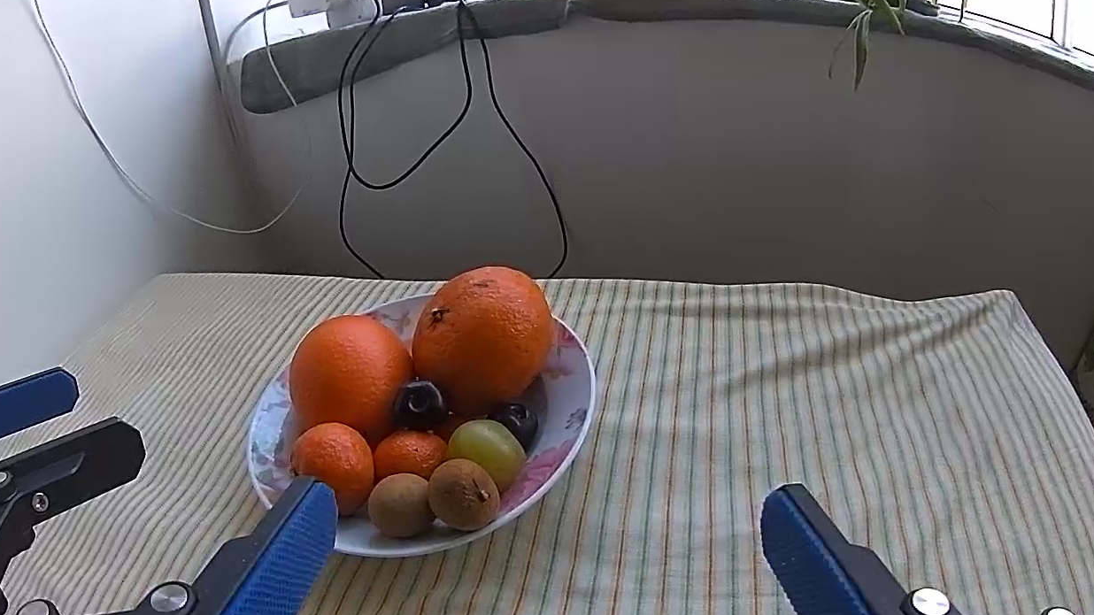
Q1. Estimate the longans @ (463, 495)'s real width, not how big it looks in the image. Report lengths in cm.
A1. Roughly 2.6 cm.

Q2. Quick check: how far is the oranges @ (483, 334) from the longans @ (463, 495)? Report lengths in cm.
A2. Roughly 7.5 cm.

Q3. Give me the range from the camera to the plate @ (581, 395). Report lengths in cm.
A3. Roughly 24.9 cm.

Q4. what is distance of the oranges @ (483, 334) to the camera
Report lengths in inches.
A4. Roughly 9.2 in.

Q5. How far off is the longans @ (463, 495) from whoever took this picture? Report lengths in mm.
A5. Roughly 187 mm.

